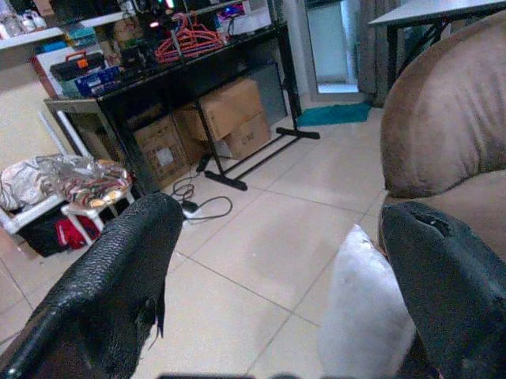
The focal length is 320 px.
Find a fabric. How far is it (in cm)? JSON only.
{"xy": [443, 129], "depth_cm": 75.2}
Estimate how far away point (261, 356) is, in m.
0.950
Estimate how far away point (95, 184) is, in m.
1.428
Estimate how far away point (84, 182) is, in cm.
140.4
